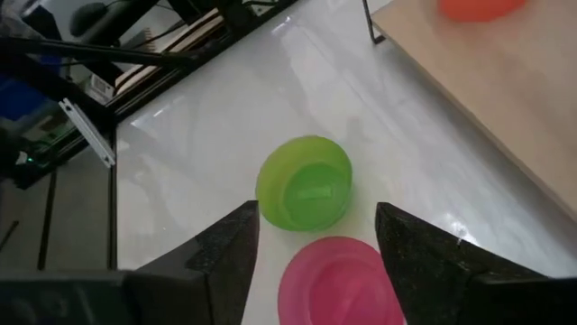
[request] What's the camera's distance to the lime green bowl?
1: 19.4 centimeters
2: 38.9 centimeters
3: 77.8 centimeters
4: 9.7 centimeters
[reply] 2: 38.9 centimeters
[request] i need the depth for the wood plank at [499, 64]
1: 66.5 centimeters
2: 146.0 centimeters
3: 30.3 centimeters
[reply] 3: 30.3 centimeters
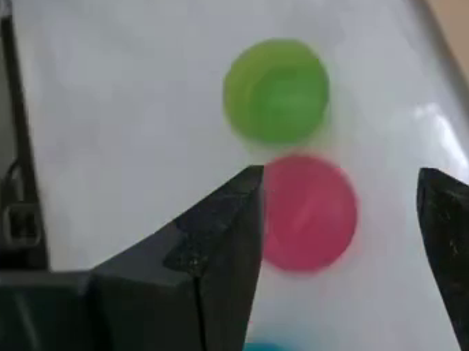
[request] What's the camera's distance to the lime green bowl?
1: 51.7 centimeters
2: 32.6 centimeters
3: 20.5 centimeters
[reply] 1: 51.7 centimeters
